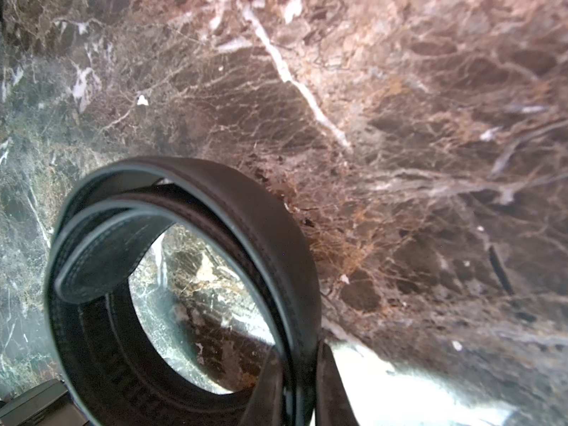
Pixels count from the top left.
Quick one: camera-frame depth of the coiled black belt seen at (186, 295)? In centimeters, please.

14.0

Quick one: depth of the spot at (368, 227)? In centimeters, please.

9.5

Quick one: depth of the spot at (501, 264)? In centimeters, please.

7.8

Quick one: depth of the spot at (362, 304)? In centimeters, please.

9.8

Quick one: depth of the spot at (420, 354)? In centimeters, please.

9.0

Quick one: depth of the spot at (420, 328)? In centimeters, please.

9.0

